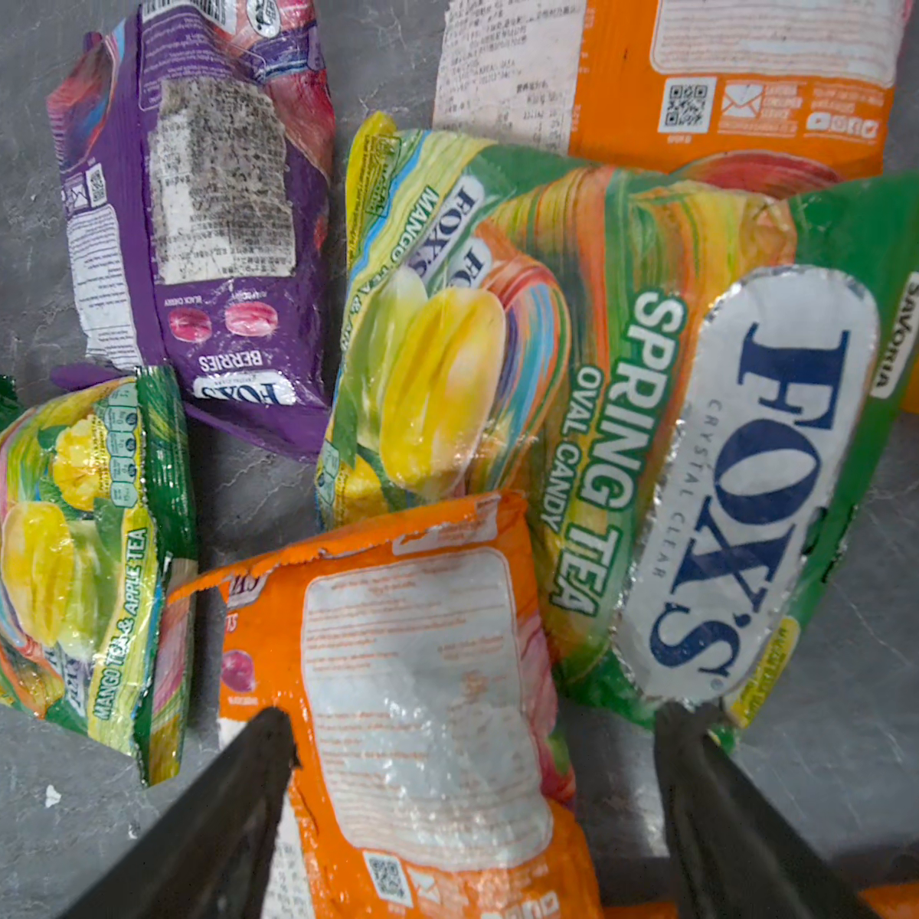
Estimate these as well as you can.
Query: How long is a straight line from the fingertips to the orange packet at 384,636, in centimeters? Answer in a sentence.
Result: From the fingertips, the distance to the orange packet at 384,636 comes to 3 centimeters.
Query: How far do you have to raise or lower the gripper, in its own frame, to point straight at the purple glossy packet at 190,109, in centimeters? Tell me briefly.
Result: It's 10 centimeters up in the gripper's frame.
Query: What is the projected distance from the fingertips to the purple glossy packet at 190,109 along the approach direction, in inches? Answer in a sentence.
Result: The forward distance from the fingertips along the gripper's axis to the purple glossy packet at 190,109 is 5 inches.
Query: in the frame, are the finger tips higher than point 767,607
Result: No.
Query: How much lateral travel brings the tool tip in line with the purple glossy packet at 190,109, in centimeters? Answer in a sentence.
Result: The arm's lateral step to align the jaws with the purple glossy packet at 190,109 is 9 centimeters to the left.
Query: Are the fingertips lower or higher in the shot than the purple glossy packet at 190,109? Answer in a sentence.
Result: The fingertips are lower in the shot.
